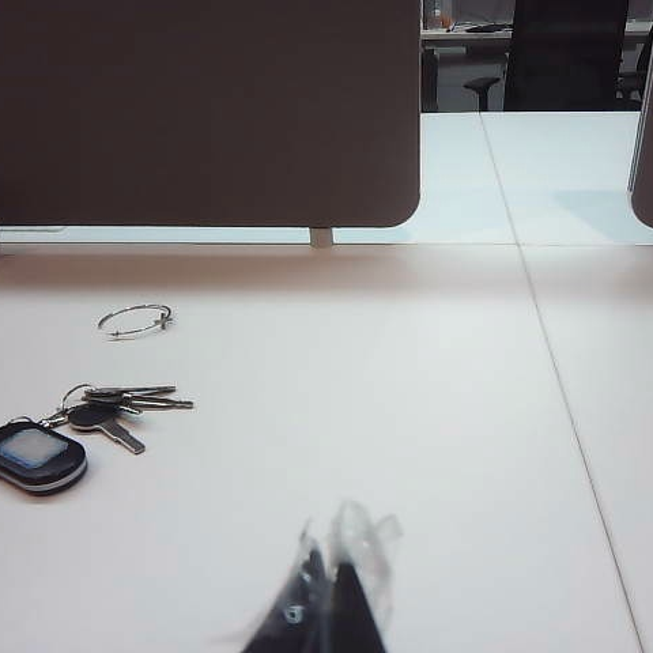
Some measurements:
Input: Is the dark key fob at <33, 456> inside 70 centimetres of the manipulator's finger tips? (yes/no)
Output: yes
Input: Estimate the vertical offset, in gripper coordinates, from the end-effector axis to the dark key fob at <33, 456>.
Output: down 14.5 centimetres
